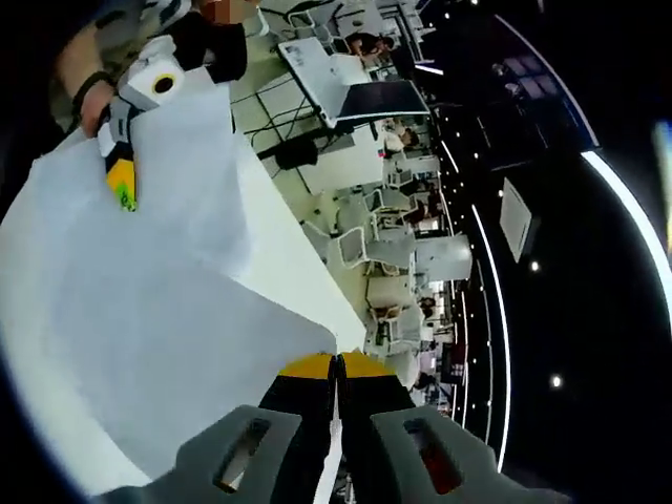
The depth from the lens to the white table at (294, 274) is 1.8 feet.
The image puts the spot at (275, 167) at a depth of 5.6 feet.
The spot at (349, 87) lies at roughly 2.0 feet from the camera.
